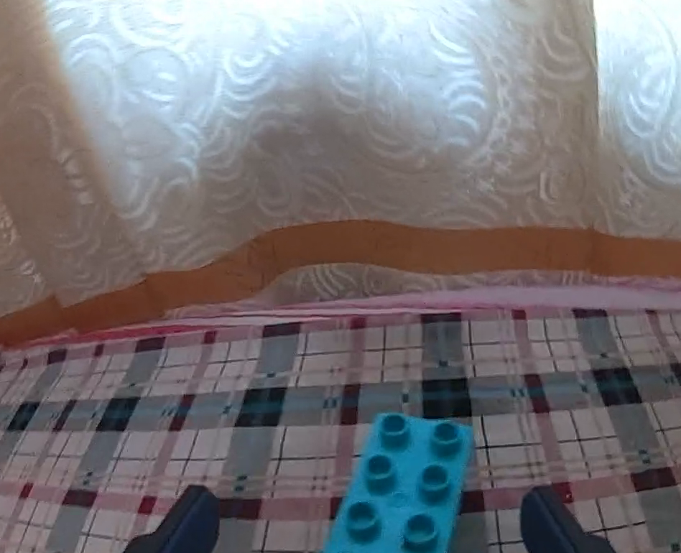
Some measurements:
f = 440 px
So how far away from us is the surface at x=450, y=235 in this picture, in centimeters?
Looks like 24.8 centimeters.

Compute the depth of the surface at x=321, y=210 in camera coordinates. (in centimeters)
Maybe 26.7 centimeters.

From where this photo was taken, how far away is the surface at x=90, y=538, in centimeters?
It's about 14.0 centimeters away.

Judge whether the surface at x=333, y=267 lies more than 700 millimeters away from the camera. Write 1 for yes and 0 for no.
0

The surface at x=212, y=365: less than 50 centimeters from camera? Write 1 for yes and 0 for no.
1

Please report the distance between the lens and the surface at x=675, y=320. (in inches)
That's 8.0 inches.

